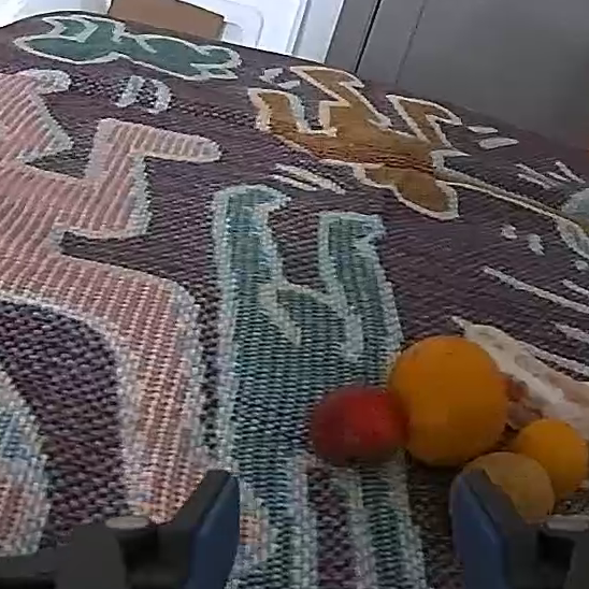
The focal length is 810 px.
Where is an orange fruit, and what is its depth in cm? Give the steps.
Pixel: (453, 393)
Edges: (405, 414), (505, 382)
Span in pixels = √((505 − 405)² + (414 − 382)²) = 105 px
Actual span ≈ 3.0 cm
Distance = focal length × actual span ÷ span in pixels = 810 × 3.0 ÷ 105 = 23.1 cm
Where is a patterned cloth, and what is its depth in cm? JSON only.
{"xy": [65, 267], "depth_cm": 24.2}
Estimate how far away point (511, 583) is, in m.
0.10
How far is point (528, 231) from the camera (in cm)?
38.9
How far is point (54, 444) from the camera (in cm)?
18.6
